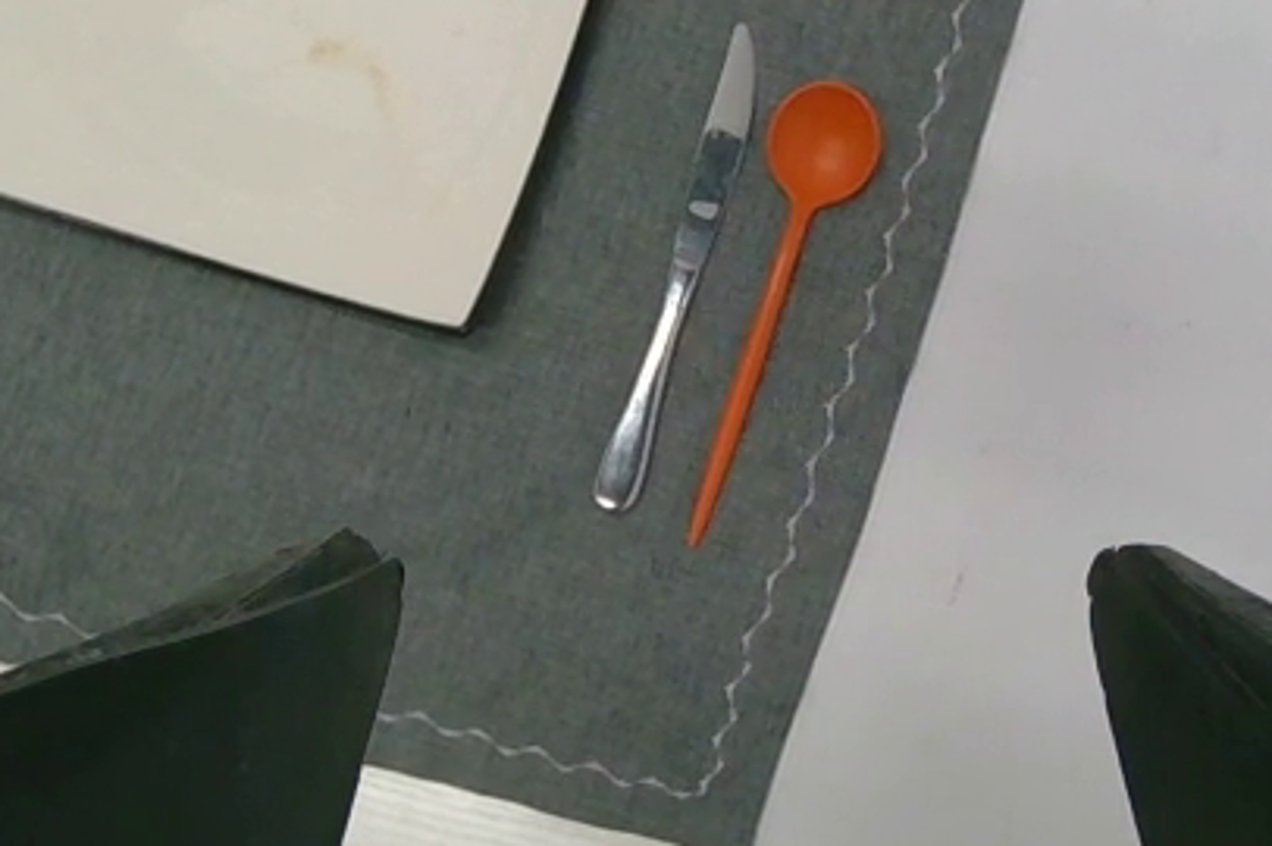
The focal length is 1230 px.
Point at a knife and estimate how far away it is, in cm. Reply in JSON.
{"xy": [728, 117], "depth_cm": 46.1}
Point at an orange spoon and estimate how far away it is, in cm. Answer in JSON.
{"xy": [825, 123], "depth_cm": 45.2}
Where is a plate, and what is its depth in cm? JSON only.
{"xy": [283, 1], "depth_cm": 45.0}
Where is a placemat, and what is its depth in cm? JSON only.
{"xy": [39, 424], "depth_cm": 44.6}
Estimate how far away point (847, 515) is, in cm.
45.4
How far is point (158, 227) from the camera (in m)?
0.440
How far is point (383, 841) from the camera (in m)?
0.442
